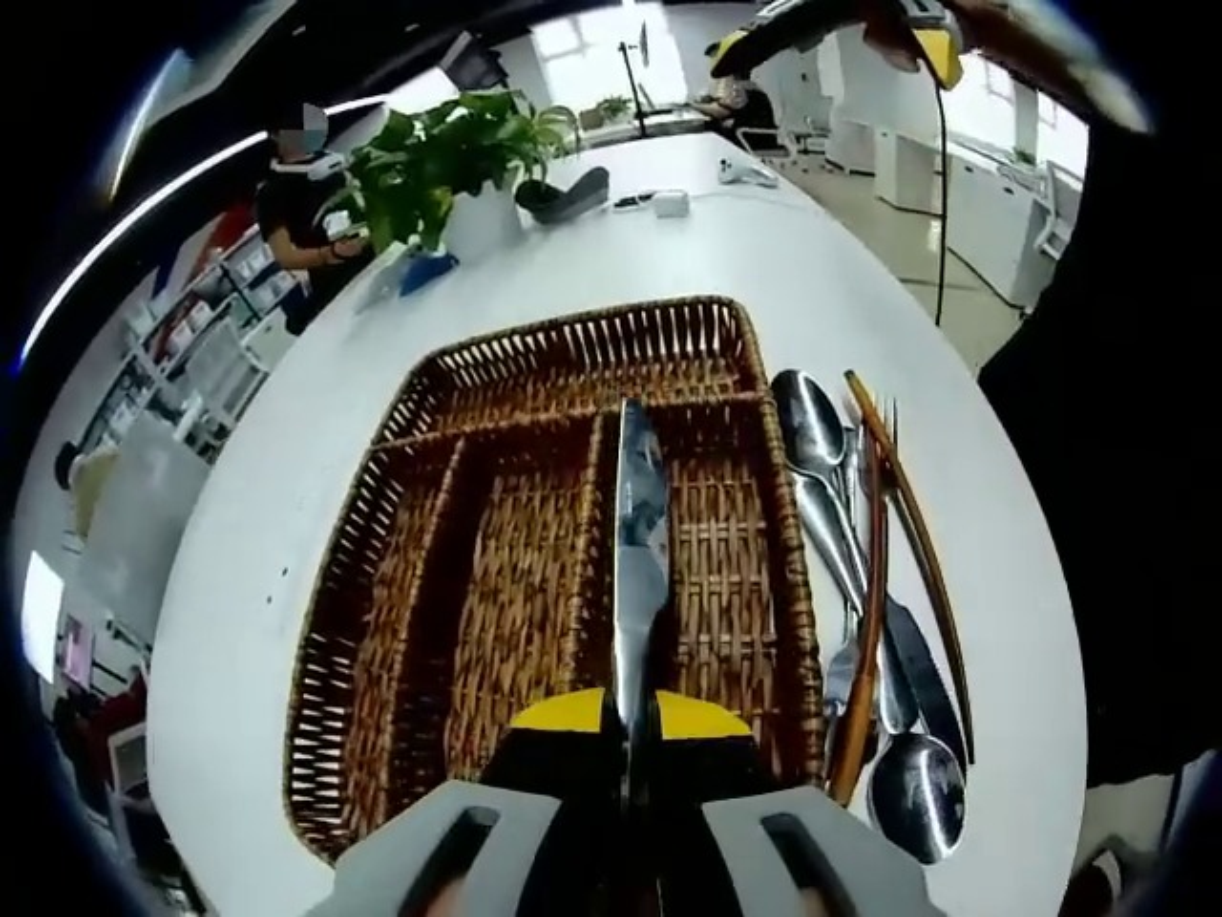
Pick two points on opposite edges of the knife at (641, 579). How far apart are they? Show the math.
True size ≈ 1.8 cm
Endpoints: (616, 579), (669, 580)
Size in the image = √((669 - 616)² + (580 - 579)²) = 53 px
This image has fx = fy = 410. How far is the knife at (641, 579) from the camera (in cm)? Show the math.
Distance = focal length · true size / size in the image = 410 · 1.8 / 53 = 13.9 cm
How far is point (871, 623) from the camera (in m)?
0.144
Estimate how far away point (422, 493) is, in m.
0.260
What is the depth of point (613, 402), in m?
0.270
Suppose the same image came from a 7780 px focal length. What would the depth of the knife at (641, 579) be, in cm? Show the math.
Distance = focal length · true size / size in the image = 7780 · 1.8 / 53 = 264.2 cm
